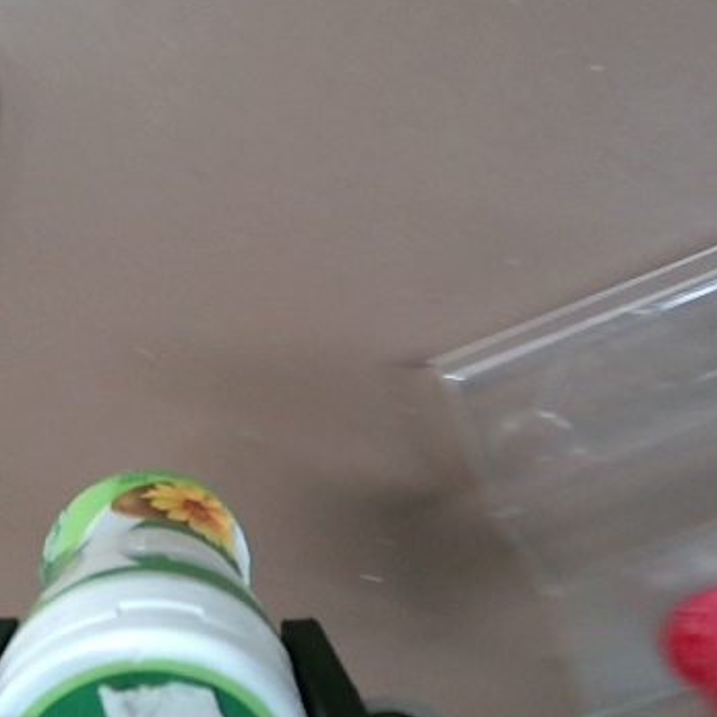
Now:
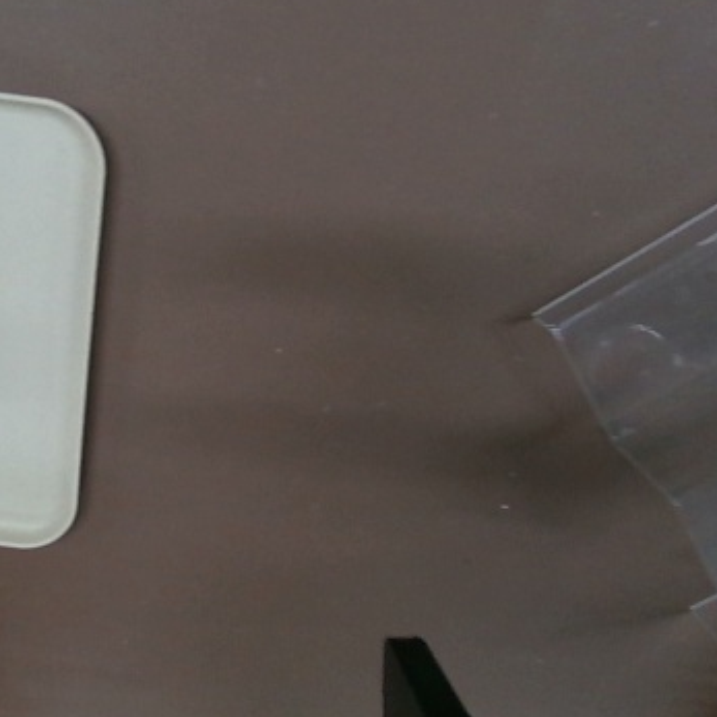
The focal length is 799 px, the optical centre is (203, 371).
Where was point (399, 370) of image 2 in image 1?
[278, 399]
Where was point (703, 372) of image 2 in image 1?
[602, 458]
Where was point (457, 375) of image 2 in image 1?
[341, 415]
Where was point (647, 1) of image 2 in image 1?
[594, 41]
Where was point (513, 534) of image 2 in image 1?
[377, 607]
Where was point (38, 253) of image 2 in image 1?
out of view
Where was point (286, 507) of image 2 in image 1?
hidden
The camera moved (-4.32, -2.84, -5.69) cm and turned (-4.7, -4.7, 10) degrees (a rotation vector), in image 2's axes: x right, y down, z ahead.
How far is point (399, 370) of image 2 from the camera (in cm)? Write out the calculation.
In image 1: (278, 399)
Lens distortion: small
Corrected for the turn = (278, 399) rotated by (4.7, 4.7, -10) degrees = (343, 314)
Disparity in x = 343 - 399 = -56 px
Pixels from centre = 343 - 203 = 140 px
Depth = (focal length * move right - pixels from centre * move ahead) / disparity = (799 * (-4.32) - 140 * (-5.69)) / (-56) = (-3451.68 - (-796.6)) / (-56) = -2655.08 / (-56) = 47.4 cm
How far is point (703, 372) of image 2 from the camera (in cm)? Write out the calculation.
In image 1: (602, 458)
Lens distortion: small
Corrected for the turn = (602, 458) rotated by (4.7, 4.7, -10) degrees = (690, 315)
Disparity in y = 315 - 372 = -57 px
Pixels from centre = 315 - 371 = -56 px
Depth = (focal length * move down - pixels from centre * move ahead) / disparity = (799 * (-2.84) - (-56) * (-5.69)) / (-57) = (-2269.16 - 318.64) / (-57) = -2587.8 / (-57) = 45.4 cm
